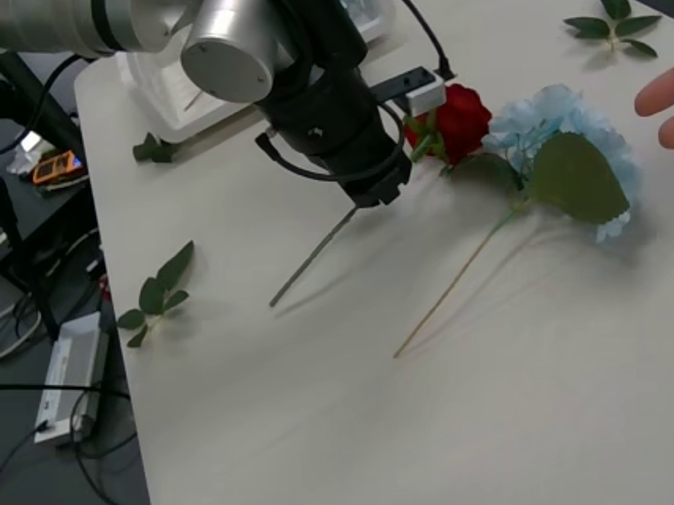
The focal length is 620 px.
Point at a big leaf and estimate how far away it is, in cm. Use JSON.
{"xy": [567, 172], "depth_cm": 53.1}
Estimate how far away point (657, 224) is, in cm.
55.3
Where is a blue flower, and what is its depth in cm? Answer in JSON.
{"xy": [520, 133], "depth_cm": 59.4}
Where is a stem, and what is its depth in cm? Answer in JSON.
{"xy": [520, 207], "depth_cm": 61.2}
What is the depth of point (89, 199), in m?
1.98
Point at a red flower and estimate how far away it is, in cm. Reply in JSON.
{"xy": [464, 119], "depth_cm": 63.3}
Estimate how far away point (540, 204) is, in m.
0.61
